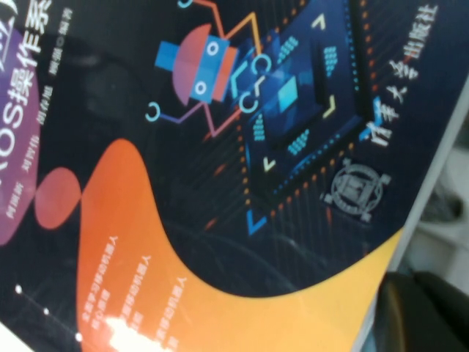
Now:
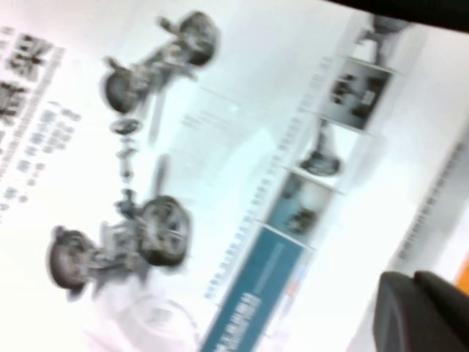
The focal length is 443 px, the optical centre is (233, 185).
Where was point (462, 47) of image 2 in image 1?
out of view
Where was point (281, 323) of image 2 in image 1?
out of view
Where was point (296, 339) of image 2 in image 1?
out of view
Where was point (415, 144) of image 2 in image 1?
out of view
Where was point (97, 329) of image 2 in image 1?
out of view
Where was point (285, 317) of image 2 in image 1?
out of view
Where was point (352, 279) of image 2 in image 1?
out of view
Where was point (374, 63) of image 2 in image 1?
out of view
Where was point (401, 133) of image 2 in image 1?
out of view
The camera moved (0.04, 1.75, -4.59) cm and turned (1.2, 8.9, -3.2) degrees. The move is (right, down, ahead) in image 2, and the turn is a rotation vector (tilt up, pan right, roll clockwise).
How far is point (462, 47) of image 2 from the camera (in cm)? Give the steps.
Match in image 1: out of view, so can't triangulate
Depth ≈ 16.1 cm
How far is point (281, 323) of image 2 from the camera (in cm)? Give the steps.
Match in image 1: out of view, so can't triangulate
Depth ≈ 18.2 cm
